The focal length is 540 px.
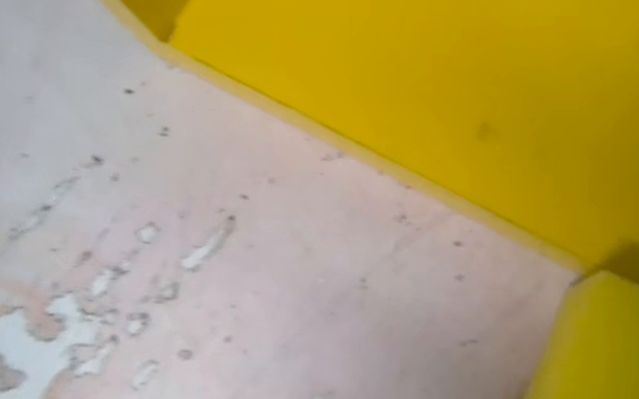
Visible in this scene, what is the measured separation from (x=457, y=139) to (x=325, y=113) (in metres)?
0.031

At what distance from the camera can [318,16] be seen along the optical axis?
0.133 m

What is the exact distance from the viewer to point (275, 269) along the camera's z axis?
13.3 cm

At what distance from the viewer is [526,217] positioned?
0.361 ft

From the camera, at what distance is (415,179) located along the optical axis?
0.404ft

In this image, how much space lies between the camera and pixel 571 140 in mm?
110

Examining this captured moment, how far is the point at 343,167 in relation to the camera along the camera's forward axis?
13.5 centimetres

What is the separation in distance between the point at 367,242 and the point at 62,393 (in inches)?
3.16

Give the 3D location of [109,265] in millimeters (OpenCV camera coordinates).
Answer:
(-50, 16, 144)

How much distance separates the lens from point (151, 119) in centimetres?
15.2

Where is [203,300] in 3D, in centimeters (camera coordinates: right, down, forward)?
(-2.7, 2.3, 13.6)

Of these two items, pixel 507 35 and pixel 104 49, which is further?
pixel 104 49

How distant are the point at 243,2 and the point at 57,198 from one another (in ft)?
0.219

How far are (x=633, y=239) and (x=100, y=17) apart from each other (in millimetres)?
147

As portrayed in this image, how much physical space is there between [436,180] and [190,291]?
65mm

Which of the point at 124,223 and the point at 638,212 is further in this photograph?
the point at 124,223

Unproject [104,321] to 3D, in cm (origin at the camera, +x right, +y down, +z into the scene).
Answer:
(-5.1, 2.9, 14.1)

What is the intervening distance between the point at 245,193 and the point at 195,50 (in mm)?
34

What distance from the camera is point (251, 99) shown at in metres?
0.141

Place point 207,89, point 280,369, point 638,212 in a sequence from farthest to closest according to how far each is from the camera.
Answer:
1. point 207,89
2. point 280,369
3. point 638,212

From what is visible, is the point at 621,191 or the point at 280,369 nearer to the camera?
the point at 621,191

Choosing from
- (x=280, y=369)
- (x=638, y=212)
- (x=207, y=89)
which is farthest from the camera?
(x=207, y=89)

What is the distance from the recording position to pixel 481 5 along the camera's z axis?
0.123 meters
